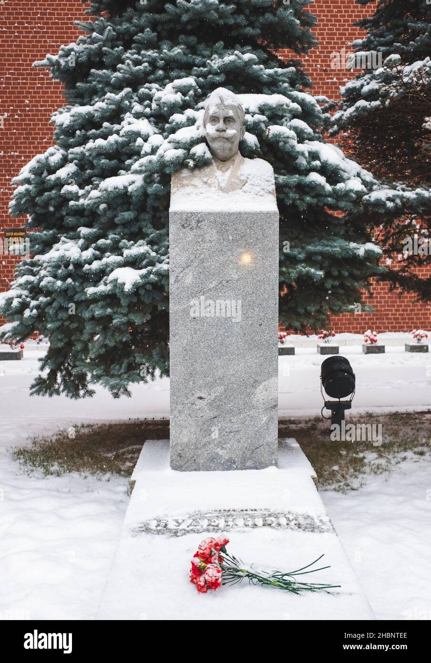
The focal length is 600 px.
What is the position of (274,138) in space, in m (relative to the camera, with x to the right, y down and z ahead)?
(0.44, -1.46, 4.53)

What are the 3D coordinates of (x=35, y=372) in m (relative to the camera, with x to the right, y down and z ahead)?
(-3.00, 0.68, 10.01)

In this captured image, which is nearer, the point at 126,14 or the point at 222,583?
the point at 222,583

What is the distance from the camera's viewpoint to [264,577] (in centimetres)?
266

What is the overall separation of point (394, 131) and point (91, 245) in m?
3.25

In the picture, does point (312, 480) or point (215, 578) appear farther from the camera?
point (312, 480)

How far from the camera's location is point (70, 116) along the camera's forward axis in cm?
500

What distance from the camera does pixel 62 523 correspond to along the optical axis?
3920 millimetres

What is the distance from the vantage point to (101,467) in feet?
17.0

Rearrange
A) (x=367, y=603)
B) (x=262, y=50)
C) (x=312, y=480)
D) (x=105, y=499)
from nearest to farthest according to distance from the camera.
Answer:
1. (x=367, y=603)
2. (x=312, y=480)
3. (x=105, y=499)
4. (x=262, y=50)

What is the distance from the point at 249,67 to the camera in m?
4.82

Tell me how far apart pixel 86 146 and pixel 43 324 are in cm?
147

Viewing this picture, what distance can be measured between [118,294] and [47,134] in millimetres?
7662

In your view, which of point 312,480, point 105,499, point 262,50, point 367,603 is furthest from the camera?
point 262,50

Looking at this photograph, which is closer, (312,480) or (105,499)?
(312,480)

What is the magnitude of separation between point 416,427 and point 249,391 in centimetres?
320

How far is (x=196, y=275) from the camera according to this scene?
3836 mm

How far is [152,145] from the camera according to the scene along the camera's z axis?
14.5ft

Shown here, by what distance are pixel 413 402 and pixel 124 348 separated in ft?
13.8

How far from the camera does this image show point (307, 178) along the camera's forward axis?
4586mm

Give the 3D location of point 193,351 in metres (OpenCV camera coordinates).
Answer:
(-0.14, 0.13, 3.86)

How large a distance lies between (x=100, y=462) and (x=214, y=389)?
6.41 ft
